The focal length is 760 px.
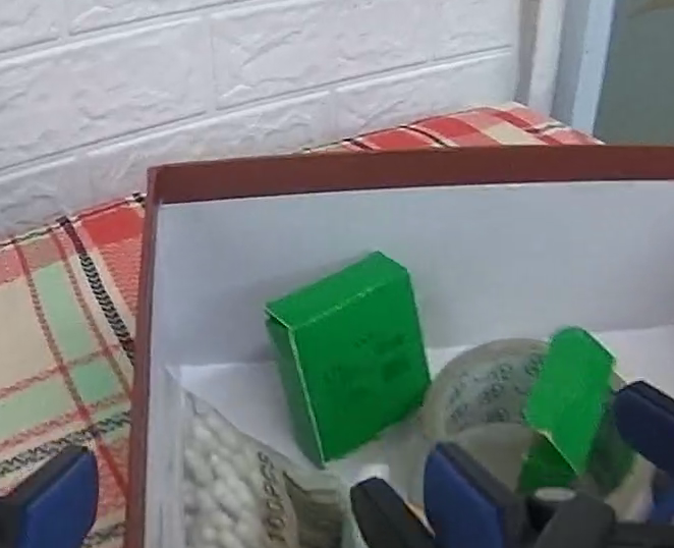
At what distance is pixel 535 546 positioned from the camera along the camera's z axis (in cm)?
8.6

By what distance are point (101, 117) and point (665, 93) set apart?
2.093 ft

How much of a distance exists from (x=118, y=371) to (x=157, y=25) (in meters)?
0.239

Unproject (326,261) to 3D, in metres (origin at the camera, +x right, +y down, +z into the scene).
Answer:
(-0.004, -0.005, 0.312)

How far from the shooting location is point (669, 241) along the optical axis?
13.35 inches

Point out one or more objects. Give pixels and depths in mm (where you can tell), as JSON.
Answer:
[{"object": "dark red box", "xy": [482, 161], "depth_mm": 300}, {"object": "clear tape roll", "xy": [482, 403]}, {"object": "smaller green carton", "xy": [568, 408], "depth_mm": 243}]

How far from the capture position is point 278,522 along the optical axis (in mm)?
219

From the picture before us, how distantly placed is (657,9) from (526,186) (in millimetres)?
540

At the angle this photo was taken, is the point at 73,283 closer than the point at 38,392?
No

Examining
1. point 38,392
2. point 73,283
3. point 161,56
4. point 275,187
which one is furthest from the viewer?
point 161,56

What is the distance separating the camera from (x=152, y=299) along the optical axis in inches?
8.96

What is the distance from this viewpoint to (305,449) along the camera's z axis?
0.304 meters

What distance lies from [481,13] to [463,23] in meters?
0.021

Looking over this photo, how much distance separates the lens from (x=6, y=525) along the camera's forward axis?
0.320 feet

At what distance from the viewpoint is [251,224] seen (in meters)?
0.296

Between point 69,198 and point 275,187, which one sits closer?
point 275,187

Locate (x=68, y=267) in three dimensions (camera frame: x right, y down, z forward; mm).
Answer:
(-143, -4, 388)

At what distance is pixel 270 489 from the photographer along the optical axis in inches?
9.01
